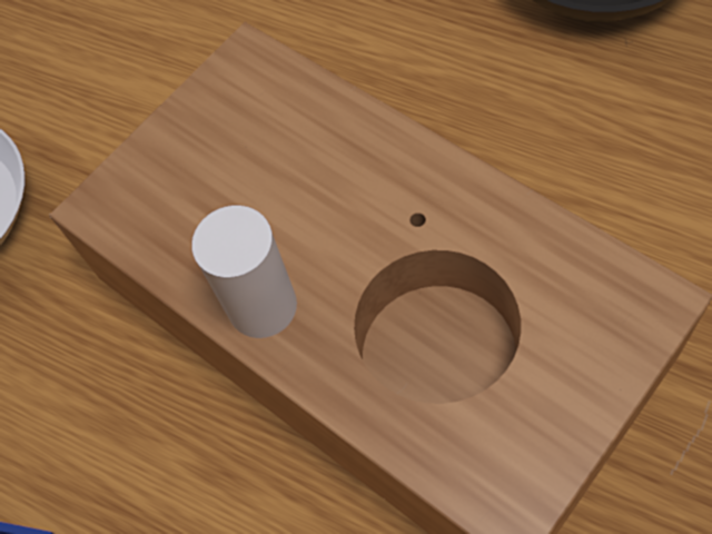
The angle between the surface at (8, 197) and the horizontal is 0 degrees.
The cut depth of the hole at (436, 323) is 1 in.
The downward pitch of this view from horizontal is 63 degrees.
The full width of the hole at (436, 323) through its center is 2 in.
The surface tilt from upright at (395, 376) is 90 degrees.
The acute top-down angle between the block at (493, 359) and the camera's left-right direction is 39 degrees.
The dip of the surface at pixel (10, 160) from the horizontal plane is 58 degrees.
